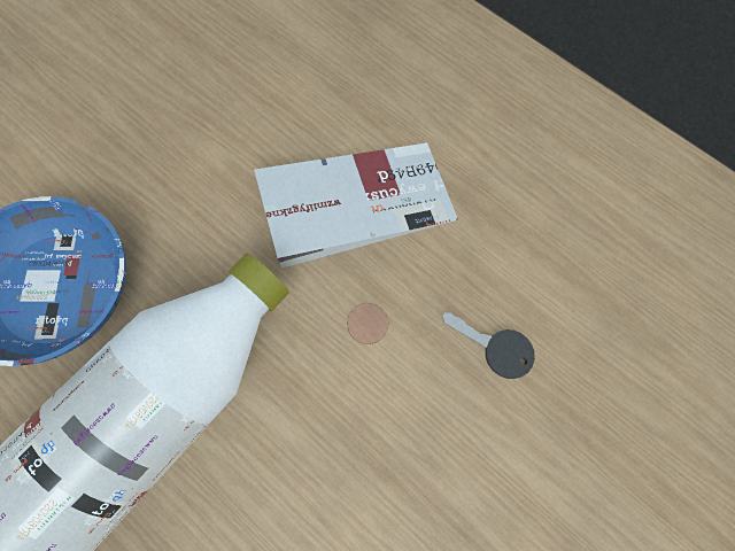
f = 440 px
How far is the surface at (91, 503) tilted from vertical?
~44 degrees.
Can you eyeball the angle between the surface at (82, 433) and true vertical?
~86 degrees.
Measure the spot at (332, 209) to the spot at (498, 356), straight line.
~5.0 inches.
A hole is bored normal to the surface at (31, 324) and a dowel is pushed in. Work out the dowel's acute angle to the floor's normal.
~0 degrees.
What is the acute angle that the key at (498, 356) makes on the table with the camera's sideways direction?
~16 degrees.
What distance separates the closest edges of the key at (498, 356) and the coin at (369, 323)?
~1.2 inches.
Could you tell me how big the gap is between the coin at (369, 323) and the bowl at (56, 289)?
~4.7 inches.
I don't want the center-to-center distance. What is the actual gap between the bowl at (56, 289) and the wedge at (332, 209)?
~3.0 inches.
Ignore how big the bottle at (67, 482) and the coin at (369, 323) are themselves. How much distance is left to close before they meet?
~1.5 inches.
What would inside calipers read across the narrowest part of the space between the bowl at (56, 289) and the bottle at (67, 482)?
~0.6 inches.
